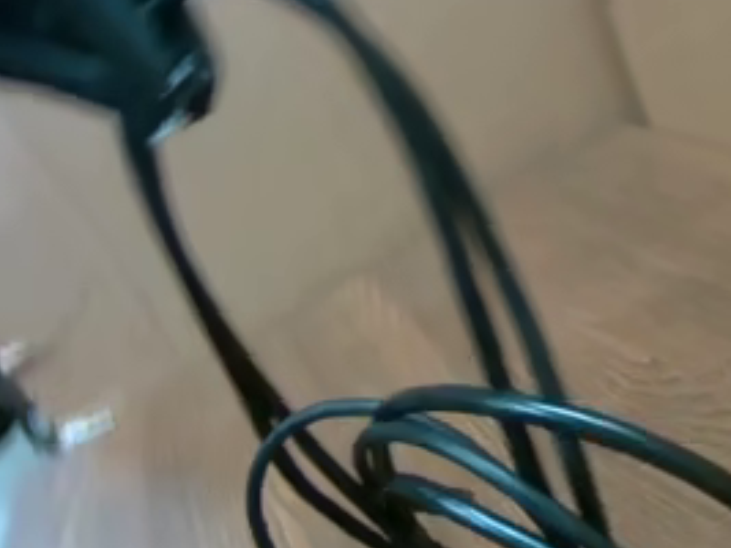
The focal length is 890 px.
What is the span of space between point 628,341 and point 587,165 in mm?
394

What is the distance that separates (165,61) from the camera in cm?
18.1

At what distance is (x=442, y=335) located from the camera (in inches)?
32.56

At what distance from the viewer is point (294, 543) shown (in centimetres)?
66.4

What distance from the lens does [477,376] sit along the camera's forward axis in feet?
2.42

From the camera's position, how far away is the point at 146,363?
1045 mm

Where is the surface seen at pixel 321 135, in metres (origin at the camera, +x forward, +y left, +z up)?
(1.010, 0.042, 0.150)

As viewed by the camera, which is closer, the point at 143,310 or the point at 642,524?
the point at 642,524

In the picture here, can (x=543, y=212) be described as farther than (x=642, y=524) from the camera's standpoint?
Yes

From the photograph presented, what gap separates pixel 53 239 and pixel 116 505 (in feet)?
0.94

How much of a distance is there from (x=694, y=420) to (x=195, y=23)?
1.539ft

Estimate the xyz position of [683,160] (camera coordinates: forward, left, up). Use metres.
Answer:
(0.902, -0.334, 0.122)

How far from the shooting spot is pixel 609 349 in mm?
673

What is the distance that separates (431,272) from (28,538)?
0.46 metres

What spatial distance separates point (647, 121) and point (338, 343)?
0.46 metres

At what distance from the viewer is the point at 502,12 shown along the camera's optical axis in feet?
3.34

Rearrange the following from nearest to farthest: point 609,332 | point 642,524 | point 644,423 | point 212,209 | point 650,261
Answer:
1. point 642,524
2. point 644,423
3. point 609,332
4. point 650,261
5. point 212,209

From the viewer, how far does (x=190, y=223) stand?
1.01 m

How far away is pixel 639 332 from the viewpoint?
0.67 m

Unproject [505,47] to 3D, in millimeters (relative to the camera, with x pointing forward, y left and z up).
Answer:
(1030, -163, 261)

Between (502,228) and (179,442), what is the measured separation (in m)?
0.40

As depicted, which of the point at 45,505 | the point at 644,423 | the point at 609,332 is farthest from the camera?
the point at 45,505

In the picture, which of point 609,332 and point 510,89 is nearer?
point 609,332
